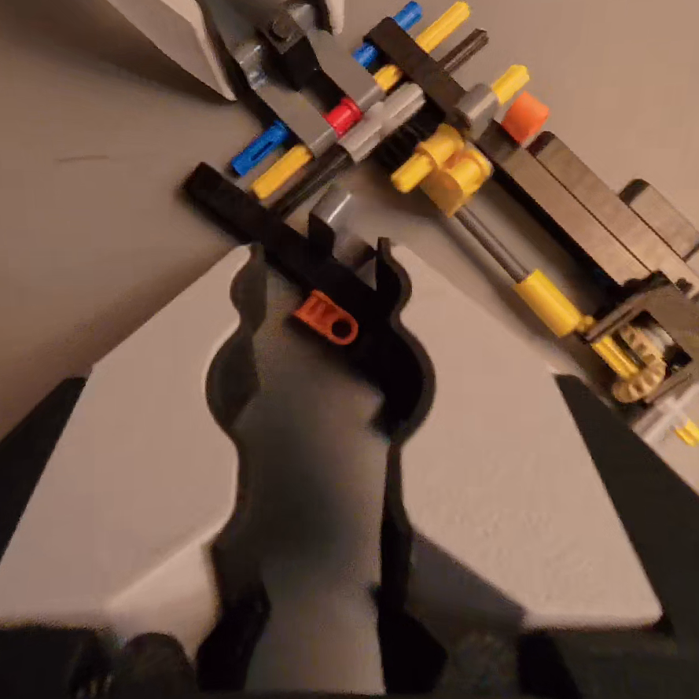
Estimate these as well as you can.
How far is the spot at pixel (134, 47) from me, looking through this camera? 15.5 cm
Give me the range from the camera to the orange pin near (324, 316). 15.0 cm
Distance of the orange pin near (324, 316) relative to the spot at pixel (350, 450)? 3.2 cm
